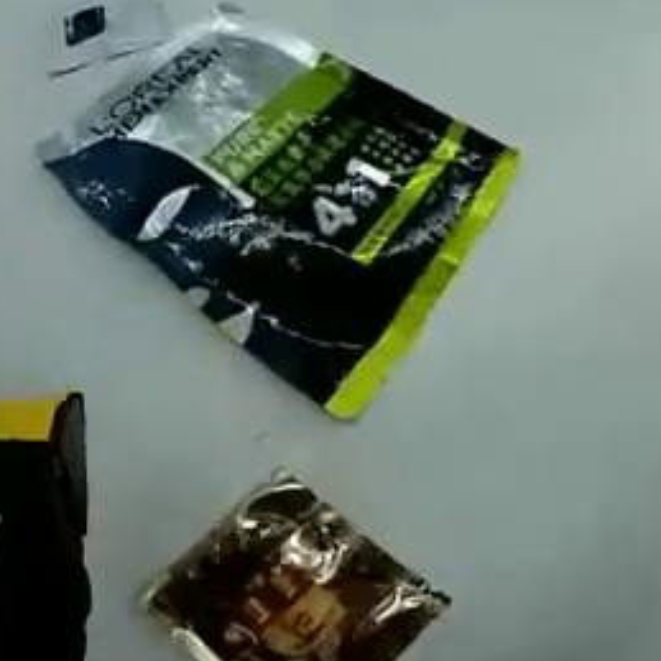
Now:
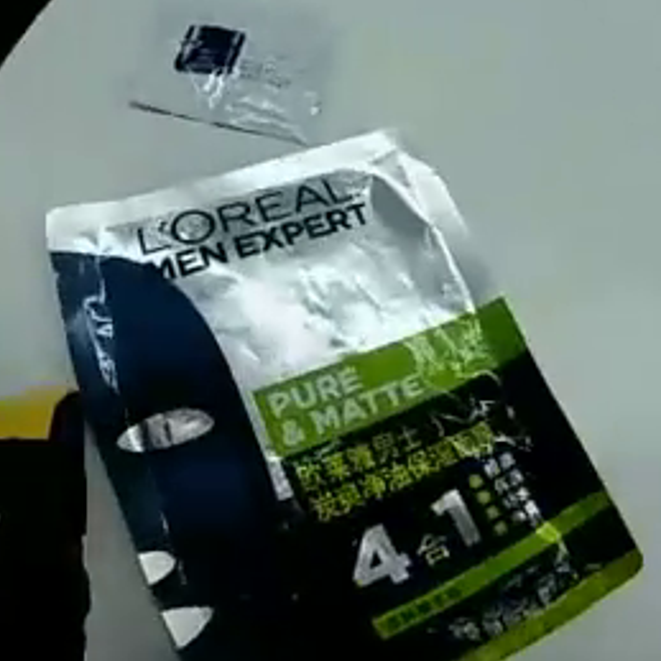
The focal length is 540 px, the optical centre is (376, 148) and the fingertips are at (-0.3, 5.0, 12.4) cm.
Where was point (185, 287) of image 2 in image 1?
[135, 136]
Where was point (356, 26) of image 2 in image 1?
out of view
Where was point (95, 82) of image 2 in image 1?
[20, 79]
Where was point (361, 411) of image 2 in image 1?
[271, 141]
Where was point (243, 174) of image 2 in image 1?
[138, 71]
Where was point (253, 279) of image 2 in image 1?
[173, 110]
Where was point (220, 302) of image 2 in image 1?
[160, 130]
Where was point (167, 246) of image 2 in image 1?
[113, 123]
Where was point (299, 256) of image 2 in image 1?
[193, 87]
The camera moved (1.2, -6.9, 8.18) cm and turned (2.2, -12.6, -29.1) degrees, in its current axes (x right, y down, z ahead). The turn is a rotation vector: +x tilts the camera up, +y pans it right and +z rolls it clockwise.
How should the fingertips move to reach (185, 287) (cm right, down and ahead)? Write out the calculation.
Match in image 1: (135, 136)
Lens distortion: too large to triangulate
Depth ≈ 13.5 cm
Right of the camera ≈ -5.1 cm
Down from the camera ≈ 3.7 cm
Offset = (right, down, depth) - fingertips = (-5.1, 3.7, 13.5) - (-0.3, 5.0, 12.4) = (-4.8, -1.3, 1.1) cm
Would closing now pinch that exact spot? maybe
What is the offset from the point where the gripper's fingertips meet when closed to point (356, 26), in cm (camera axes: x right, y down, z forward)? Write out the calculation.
Match in image 1: out of view, so can't triangulate
Depth ≈ 21.3 cm
Right of the camera = (x - centre x) × depth / focal length = (356 - 376) × 21.3 / 540 = -0.8 cm
Down from the camera = (y - centre y) × depth / focal length = (26 - 148) × 21.3 / 540 = -4.8 cm
Offset = (right, down, depth) - fingertips = (-0.8, -4.8, 21.3) - (-0.3, 5.0, 12.4) = (-0.5, -9.8, 8.9) cm
Would closing now pinch that exact spot? no
